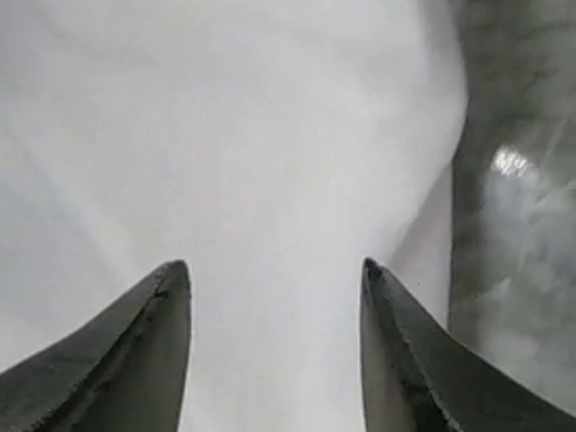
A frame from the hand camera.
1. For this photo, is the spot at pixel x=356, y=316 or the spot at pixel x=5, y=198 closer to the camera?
The spot at pixel x=356, y=316, I think.
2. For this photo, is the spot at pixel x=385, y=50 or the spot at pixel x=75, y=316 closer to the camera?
The spot at pixel x=385, y=50, I think.
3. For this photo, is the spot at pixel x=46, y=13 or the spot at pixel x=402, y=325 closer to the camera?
The spot at pixel x=402, y=325, I think.
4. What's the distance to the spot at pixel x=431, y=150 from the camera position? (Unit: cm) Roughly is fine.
Estimated at 18 cm.
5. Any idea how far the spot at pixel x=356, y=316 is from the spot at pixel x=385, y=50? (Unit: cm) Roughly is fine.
About 7 cm, straight-line.
